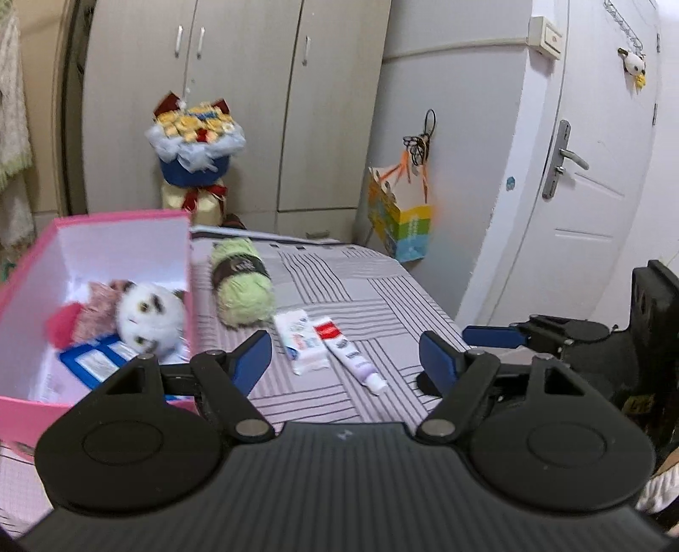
the surface at (220, 238) / the surface at (268, 408) distance: 38cm
the surface at (355, 208) depth from viewpoint: 132cm
the surface at (220, 238) distance to camera: 56cm
farthest of the surface at (323, 379) and the surface at (277, 60): The surface at (277, 60)
depth of the surface at (261, 186): 108cm
